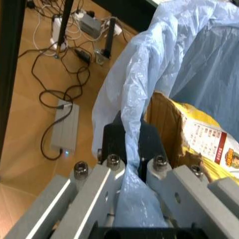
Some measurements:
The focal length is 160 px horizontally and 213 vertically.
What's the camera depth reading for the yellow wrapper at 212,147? 14.9 cm
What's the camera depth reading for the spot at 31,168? 78.2 cm
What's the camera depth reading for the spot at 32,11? 132.9 cm
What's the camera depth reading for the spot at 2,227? 63.3 cm
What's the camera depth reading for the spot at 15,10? 34.1 cm
